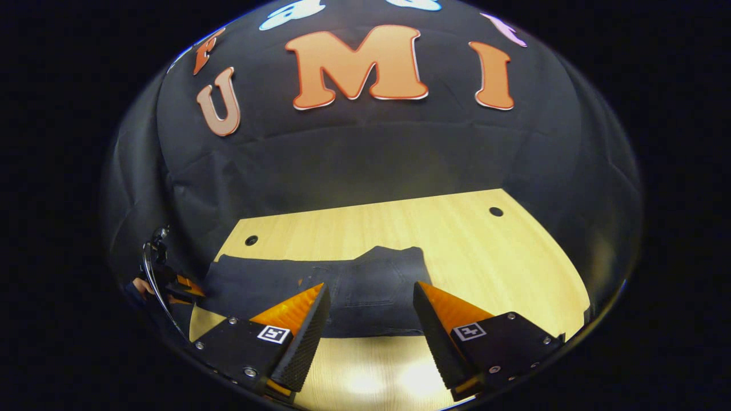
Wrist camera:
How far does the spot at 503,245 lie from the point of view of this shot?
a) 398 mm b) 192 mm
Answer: a
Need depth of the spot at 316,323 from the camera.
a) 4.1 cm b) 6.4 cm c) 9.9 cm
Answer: c
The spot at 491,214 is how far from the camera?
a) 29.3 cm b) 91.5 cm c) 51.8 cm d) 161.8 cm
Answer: c
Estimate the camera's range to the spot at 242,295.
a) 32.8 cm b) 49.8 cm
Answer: a
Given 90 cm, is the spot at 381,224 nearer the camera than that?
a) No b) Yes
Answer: b
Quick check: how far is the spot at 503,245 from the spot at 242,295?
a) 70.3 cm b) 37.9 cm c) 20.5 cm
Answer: a
